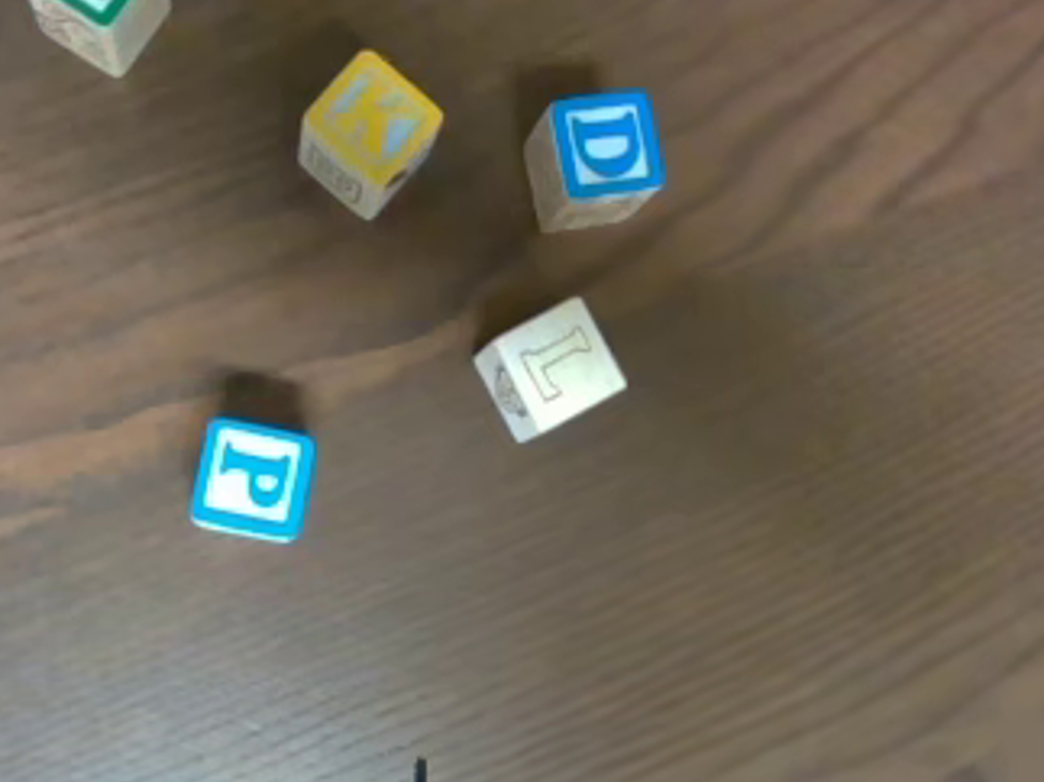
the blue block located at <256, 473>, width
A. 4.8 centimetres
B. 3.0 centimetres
B.
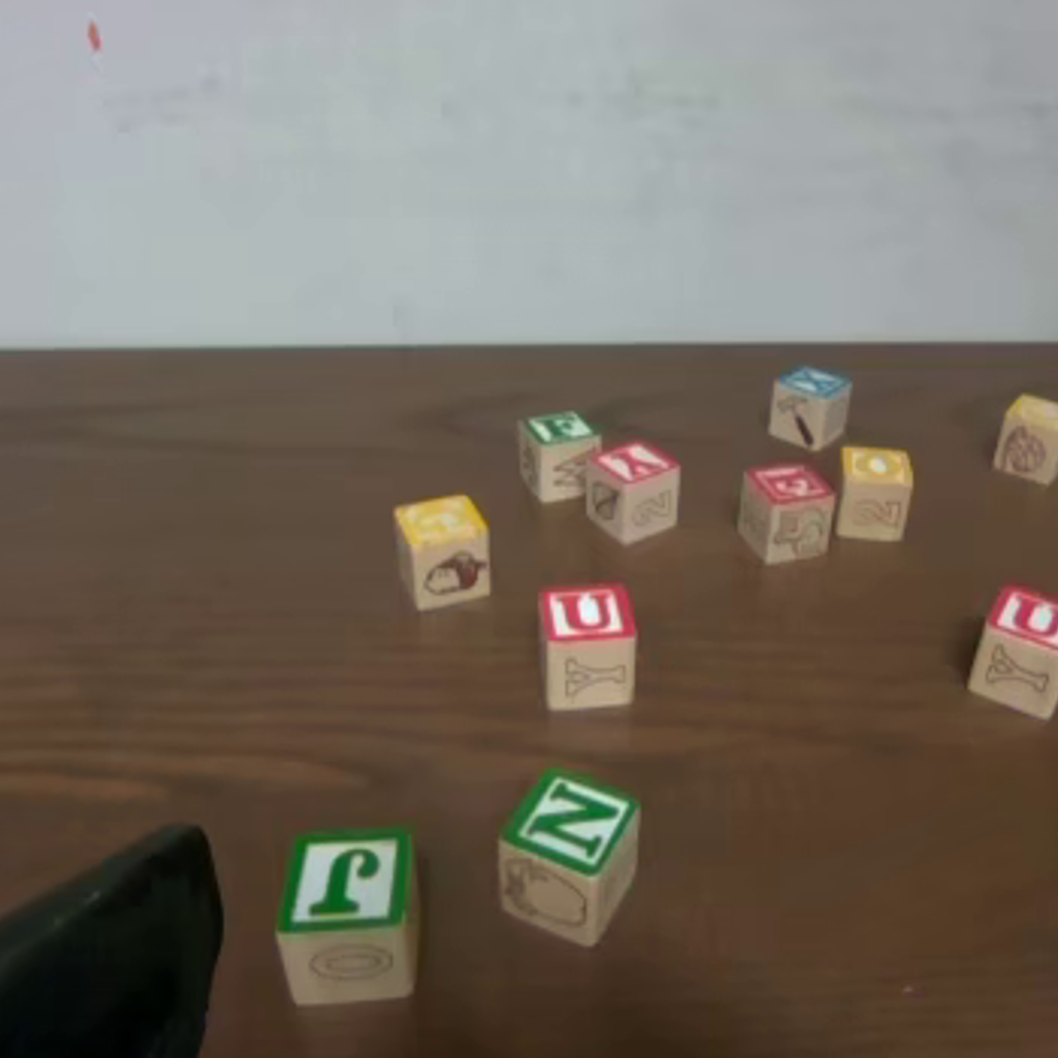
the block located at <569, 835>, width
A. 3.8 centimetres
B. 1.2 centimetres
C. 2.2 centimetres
A.
